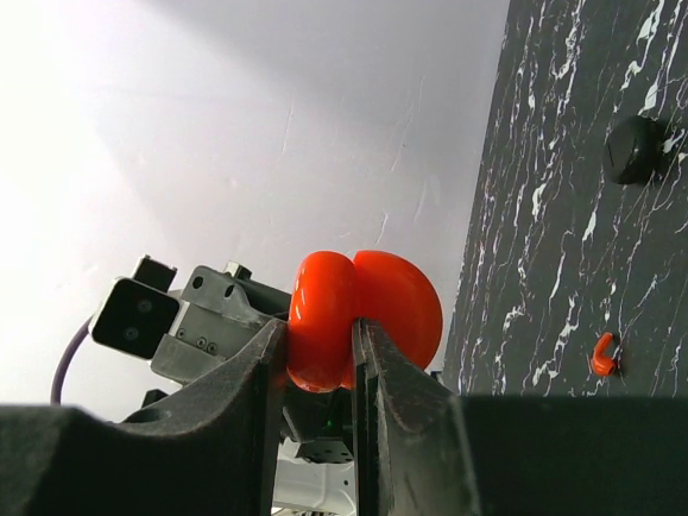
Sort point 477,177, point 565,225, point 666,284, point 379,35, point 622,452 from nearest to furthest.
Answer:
point 622,452 → point 666,284 → point 565,225 → point 379,35 → point 477,177

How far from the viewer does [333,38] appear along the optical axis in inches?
29.64

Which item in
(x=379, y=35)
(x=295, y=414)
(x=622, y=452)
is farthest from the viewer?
(x=379, y=35)

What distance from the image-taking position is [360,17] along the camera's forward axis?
74.5cm

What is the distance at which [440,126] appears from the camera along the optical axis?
78.0 centimetres

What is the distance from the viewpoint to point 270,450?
101 millimetres

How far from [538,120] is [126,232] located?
684 millimetres

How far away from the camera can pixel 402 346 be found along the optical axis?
14.9 cm

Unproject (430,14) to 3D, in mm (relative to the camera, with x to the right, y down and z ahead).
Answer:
(137, -382, 742)

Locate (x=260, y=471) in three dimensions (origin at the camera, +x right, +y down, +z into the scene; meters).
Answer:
(-0.016, 0.041, 0.088)

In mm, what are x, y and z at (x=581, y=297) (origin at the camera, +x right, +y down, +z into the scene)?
(208, 35, 405)

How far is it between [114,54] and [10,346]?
22.75 inches

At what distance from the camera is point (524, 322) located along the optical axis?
517mm

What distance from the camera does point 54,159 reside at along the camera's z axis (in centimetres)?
80.0

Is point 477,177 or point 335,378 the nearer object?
point 335,378

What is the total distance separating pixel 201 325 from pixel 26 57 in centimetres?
75.1

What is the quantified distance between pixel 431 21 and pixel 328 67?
177mm

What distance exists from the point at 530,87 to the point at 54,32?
2.401ft

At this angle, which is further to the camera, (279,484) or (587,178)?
(279,484)

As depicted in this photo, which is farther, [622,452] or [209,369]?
[209,369]

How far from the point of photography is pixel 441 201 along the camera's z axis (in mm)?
808

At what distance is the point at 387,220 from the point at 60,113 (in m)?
0.579

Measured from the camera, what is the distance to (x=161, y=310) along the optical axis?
0.953 ft
